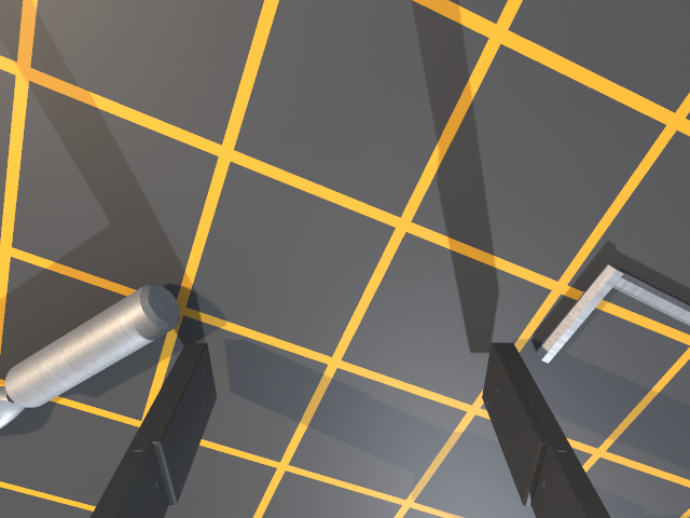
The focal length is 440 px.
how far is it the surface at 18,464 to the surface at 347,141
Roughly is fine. About 15 centimeters.
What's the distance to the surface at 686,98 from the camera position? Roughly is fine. About 9 centimeters.
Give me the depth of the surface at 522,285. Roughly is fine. About 11 centimeters.
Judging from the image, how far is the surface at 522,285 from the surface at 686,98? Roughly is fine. About 5 centimeters.
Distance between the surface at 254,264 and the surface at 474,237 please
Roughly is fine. About 6 centimeters.
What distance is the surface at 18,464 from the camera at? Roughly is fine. About 14 centimeters.
